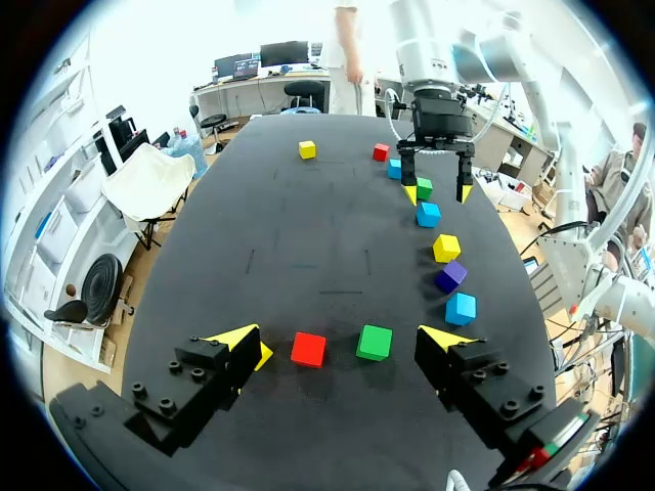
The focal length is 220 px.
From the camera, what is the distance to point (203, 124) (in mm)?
1636

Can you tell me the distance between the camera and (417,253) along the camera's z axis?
312mm

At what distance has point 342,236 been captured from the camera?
0.322m

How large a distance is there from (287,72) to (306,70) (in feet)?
0.857

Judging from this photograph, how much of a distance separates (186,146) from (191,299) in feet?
5.968

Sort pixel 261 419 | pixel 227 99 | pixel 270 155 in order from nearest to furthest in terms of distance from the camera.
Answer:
pixel 261 419 < pixel 270 155 < pixel 227 99

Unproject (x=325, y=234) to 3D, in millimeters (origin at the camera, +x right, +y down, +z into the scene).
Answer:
(-17, -23, 322)

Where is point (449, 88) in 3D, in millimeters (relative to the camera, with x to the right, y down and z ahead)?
(170, -245, 223)

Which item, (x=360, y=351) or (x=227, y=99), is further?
(x=227, y=99)

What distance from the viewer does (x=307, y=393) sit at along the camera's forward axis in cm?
19.1

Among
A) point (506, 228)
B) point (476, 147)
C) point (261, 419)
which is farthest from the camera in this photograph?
point (476, 147)

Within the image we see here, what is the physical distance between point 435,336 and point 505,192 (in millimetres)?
2207

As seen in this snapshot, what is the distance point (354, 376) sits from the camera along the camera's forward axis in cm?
20.5

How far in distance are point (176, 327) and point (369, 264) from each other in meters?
0.283

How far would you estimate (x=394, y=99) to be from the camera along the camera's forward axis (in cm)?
26.7

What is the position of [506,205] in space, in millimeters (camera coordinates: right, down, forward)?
(1704, -457, 1655)

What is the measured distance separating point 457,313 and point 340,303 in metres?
0.147

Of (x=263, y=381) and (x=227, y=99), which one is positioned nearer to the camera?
(x=263, y=381)

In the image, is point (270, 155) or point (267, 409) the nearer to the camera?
point (267, 409)

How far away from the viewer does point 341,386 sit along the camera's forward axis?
0.198 metres

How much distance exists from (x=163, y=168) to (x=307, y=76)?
5.392 feet

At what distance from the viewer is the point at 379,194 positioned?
38.9 centimetres

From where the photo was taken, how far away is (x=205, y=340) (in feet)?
0.238
